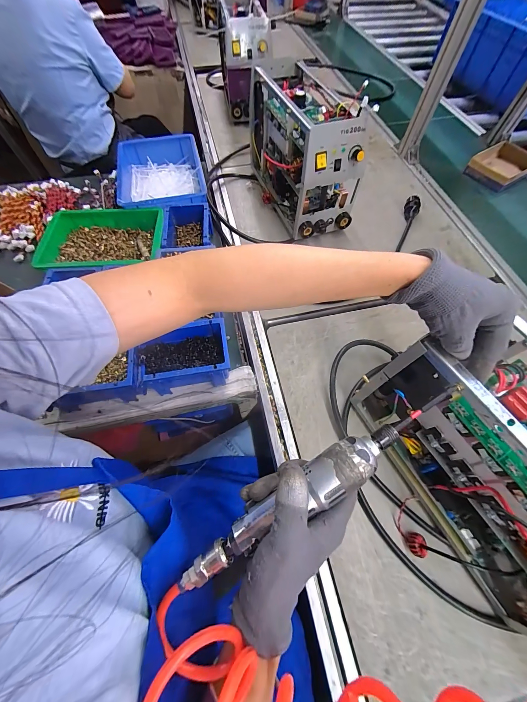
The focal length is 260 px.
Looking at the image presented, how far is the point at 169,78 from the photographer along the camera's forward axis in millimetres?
1205

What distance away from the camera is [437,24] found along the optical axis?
1.583 m

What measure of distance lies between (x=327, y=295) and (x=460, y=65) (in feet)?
5.468

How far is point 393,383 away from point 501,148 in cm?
103.8

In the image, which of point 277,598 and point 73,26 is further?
point 73,26

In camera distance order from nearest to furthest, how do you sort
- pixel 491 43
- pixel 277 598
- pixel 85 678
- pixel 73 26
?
1. pixel 85 678
2. pixel 277 598
3. pixel 73 26
4. pixel 491 43

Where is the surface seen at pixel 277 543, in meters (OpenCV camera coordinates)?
(0.010, 0.147, 0.199)

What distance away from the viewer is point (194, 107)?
107.3cm

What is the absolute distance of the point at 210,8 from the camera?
134.6 centimetres

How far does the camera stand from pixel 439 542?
0.390m

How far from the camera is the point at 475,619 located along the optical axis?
0.356 metres

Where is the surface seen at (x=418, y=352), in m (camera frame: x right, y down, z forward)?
(0.177, 0.001, 0.298)

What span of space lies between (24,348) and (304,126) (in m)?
0.593

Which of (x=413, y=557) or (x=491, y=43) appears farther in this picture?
(x=491, y=43)

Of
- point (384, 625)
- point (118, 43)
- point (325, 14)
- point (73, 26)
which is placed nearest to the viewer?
point (384, 625)

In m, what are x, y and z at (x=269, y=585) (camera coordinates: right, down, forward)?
(0.005, 0.185, 0.205)

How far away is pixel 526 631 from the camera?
31.8 centimetres

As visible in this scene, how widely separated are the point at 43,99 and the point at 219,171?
2.373 ft

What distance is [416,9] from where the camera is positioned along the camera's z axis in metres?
1.711

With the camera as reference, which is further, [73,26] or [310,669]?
[73,26]

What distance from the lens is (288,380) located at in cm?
51.3

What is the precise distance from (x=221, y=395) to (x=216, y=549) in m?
0.253

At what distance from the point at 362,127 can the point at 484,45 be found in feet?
3.909
